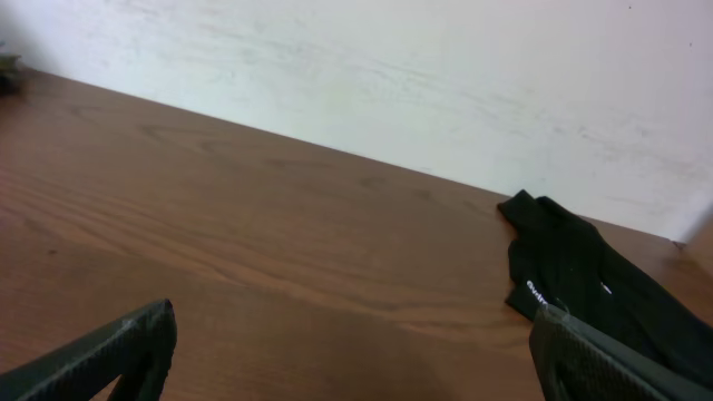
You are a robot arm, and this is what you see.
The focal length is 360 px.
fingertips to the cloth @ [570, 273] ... 42.7 centimetres
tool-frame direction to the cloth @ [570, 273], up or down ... down
